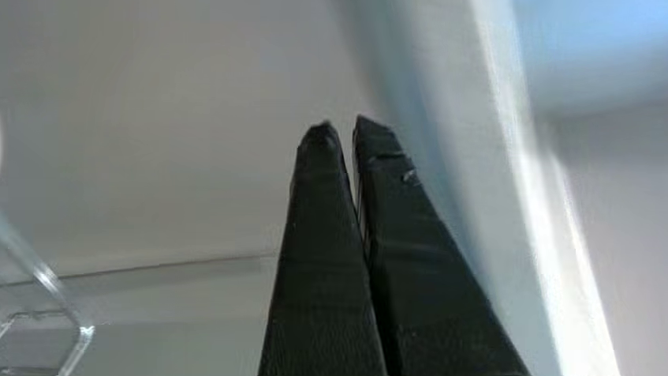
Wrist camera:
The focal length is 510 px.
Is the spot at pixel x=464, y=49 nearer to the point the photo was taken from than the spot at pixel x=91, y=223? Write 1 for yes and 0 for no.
1

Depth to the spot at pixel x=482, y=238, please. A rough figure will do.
34 centimetres

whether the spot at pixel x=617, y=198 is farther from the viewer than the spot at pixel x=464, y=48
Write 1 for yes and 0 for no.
1

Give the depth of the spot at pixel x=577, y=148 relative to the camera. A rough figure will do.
83 centimetres

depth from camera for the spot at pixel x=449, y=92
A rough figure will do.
28 centimetres

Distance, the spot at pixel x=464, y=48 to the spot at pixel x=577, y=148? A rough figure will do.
65 centimetres

